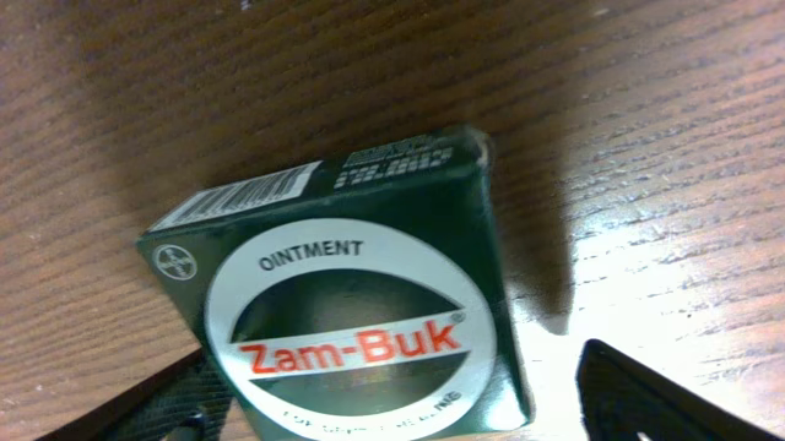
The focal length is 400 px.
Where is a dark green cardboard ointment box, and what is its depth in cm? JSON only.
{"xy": [323, 261], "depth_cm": 6.5}
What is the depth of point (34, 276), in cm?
10.9
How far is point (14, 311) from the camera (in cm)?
11.6
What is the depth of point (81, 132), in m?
0.09
